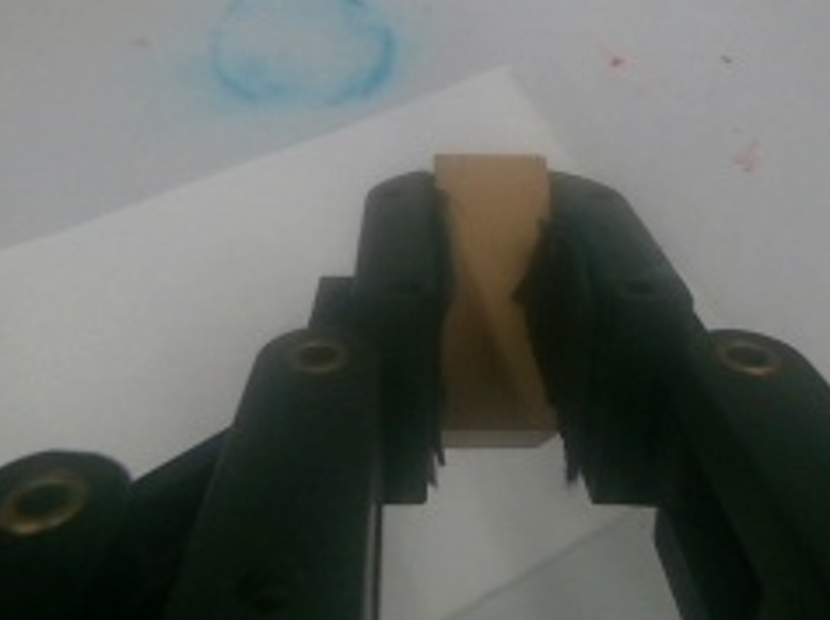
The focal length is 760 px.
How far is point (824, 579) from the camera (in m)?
0.05
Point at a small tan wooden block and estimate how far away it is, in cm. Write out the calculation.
Position in the image: (495, 187)
Opposite edges: (491, 154), (499, 445)
Span in the image = sqrt((499 - 491)^2 + (445 - 154)^2) = 291 px
Actual span ≈ 3.6 cm
Depth = focal length * actual span / span in the image = 760 * 3.6 / 291 = 9.4 cm
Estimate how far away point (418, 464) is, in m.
0.08
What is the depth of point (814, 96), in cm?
20.9
